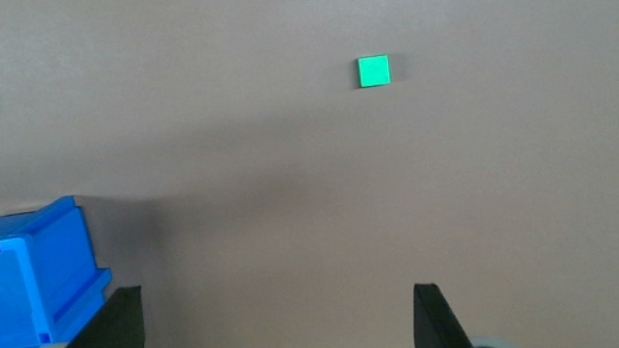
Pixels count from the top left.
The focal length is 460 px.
(1) The green cube — depth, in centimeters? Format: JSON
Solution: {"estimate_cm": 56.3}
(2) In its own camera frame, must the tool tip rise or drop to point straight at the green cube? Format: JSON
Solution: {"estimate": "up"}
(3) What lateral correction lines the TCP up with the green cube, in centimeters? Format: JSON Positive means right.
Solution: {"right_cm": 9.5}
